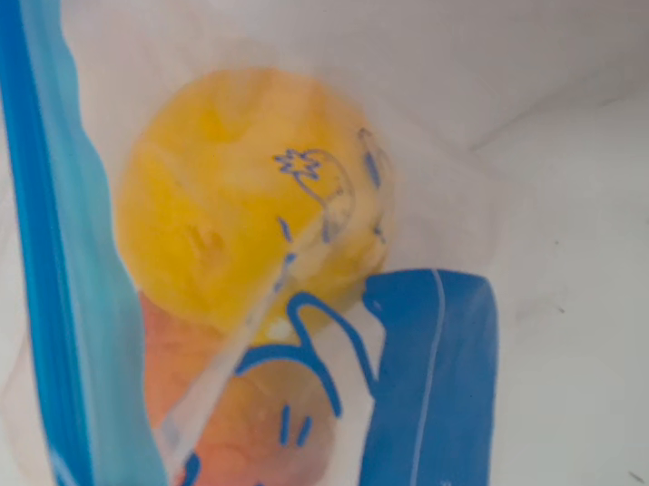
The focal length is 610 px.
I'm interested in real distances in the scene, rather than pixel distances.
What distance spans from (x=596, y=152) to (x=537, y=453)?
8.8cm

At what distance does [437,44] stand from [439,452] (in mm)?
125

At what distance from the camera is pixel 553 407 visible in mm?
227

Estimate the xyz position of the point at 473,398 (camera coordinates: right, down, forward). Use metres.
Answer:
(0.042, 0.045, 0.226)

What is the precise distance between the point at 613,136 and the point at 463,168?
41mm

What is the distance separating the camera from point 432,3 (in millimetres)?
227

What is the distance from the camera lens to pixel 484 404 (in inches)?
8.95

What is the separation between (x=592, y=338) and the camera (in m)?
0.225

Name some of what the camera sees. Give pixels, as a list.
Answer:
- yellow fruit [240,208]
- bag [427,413]

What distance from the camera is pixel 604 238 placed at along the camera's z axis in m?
0.224

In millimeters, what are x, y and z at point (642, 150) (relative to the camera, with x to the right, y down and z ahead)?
(88, -28, 223)

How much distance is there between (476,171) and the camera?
22.7 centimetres

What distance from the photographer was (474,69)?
0.226m

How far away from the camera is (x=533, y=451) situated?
228mm
